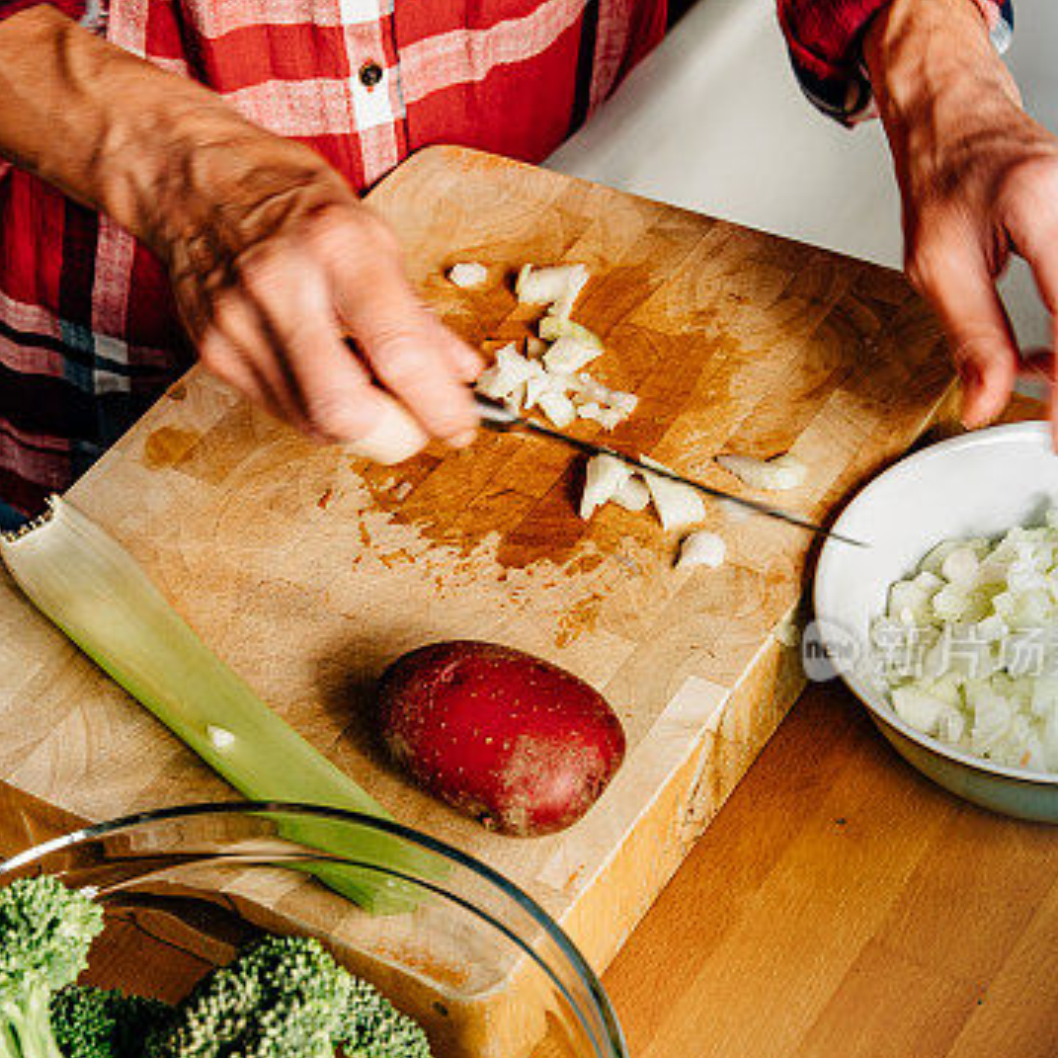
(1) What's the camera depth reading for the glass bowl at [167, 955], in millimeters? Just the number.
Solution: 843
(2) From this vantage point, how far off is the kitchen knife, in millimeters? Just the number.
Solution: 947
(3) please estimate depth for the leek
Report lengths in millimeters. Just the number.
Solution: 896
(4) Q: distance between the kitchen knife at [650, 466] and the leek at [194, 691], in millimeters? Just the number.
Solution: 177
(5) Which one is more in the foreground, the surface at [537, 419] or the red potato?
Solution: red potato
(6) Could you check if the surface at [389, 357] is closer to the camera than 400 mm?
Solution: No.
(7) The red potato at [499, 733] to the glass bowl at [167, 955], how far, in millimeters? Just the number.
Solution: 122
